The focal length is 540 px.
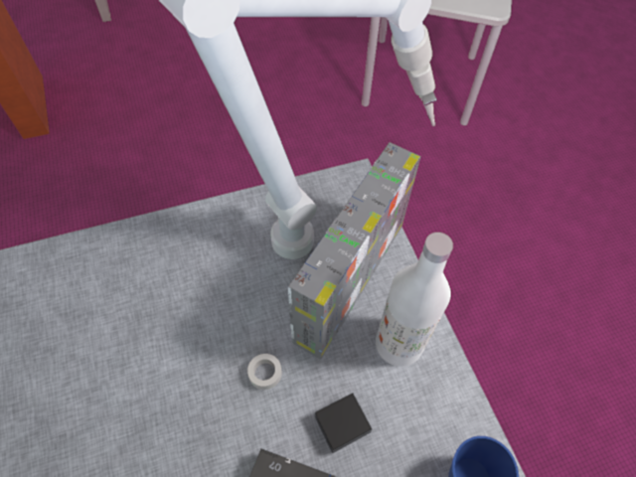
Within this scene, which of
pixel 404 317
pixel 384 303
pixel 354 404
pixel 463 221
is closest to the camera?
pixel 404 317

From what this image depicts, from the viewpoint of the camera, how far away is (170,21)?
2.262m

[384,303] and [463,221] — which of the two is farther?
[463,221]

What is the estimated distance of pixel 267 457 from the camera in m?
0.715

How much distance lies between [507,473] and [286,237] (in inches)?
18.52

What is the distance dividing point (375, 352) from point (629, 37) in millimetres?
2214

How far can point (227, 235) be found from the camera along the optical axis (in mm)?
937

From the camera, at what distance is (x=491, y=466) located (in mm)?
721

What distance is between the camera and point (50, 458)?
747 millimetres

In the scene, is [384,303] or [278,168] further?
[384,303]

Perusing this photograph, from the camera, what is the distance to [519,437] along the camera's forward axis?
140.0 centimetres

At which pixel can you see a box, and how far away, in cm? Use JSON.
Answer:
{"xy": [351, 251], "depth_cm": 69.6}

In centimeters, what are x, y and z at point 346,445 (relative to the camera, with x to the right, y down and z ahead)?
(4.0, 29.0, 75.0)

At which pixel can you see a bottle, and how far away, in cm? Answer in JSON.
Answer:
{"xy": [414, 304], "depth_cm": 65.0}

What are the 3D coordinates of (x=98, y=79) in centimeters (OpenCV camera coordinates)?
(-82.3, -60.1, 207.5)

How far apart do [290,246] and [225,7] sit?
47.2 centimetres

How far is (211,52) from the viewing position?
0.509 metres

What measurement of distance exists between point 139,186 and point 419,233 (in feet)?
3.077

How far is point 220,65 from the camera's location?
0.525m
